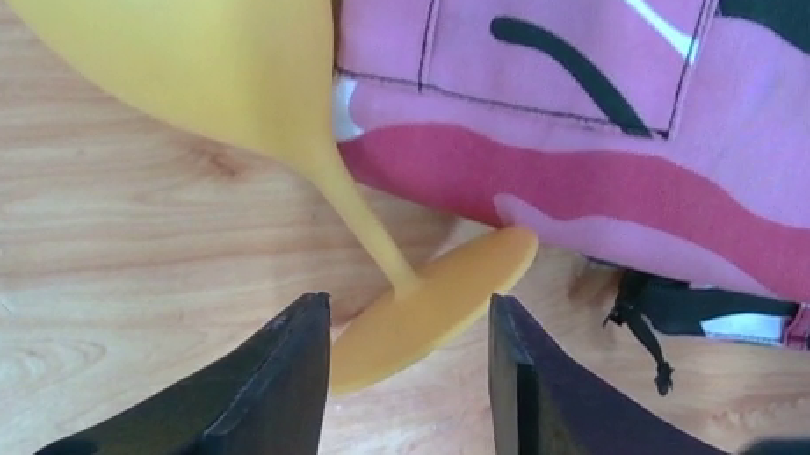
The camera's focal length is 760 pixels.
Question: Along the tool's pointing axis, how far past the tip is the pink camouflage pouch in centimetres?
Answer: about 8.8 centimeters

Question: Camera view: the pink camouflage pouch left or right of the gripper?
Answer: right

